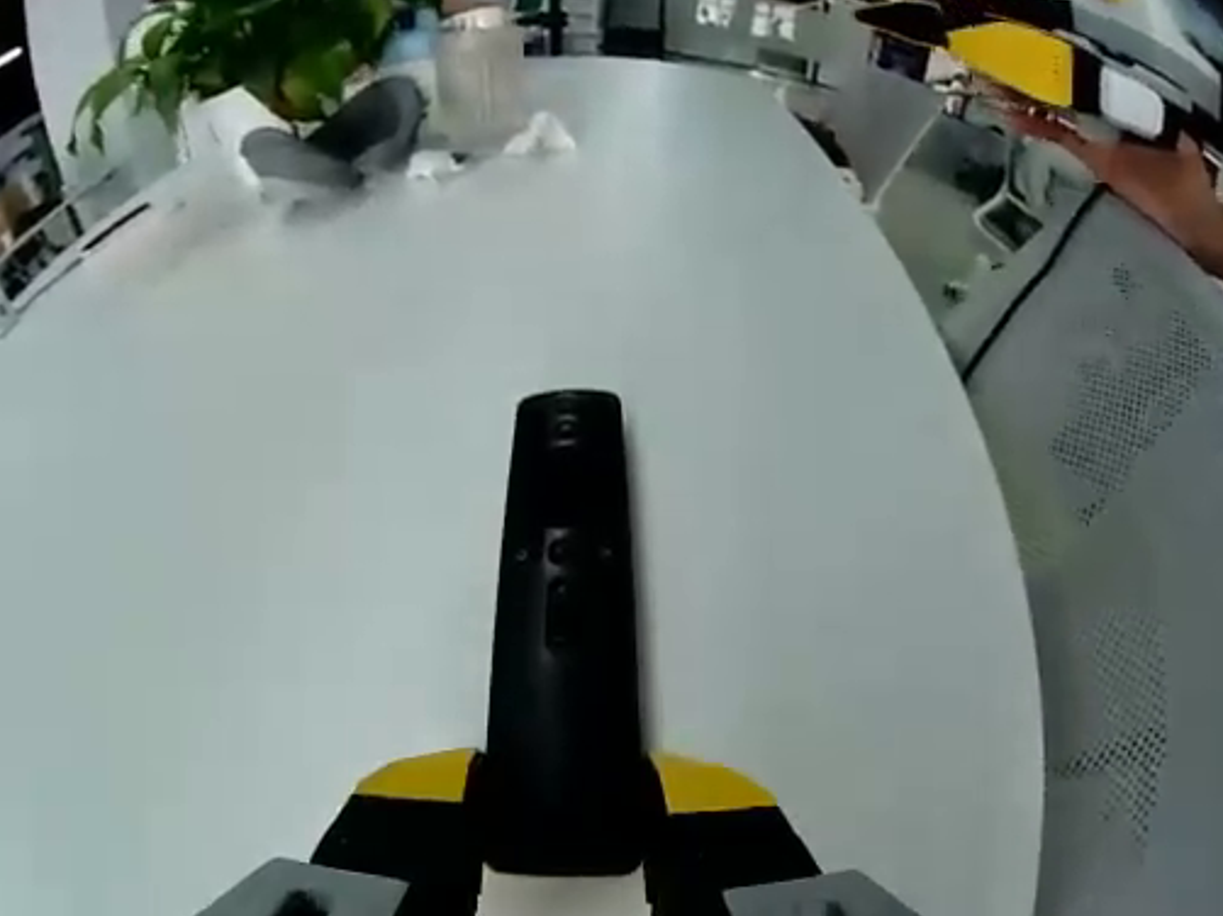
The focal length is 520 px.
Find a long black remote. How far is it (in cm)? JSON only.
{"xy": [561, 771], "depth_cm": 9.9}
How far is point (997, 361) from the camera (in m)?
0.20
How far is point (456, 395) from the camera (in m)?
0.20
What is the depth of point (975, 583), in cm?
14.7
